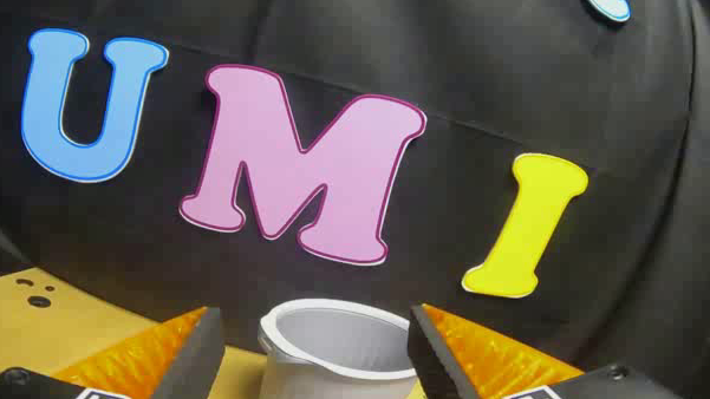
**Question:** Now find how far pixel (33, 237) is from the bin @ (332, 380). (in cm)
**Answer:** Around 51.5 centimetres.

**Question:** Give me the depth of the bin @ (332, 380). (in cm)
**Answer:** The depth is 28.0 centimetres.

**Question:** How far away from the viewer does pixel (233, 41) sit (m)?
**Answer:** The depth is 0.390 metres.

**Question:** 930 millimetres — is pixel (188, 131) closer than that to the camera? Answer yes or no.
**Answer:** yes

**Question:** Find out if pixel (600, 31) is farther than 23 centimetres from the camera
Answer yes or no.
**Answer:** yes

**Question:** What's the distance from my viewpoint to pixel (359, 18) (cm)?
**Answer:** The camera is 39.0 centimetres from pixel (359, 18).

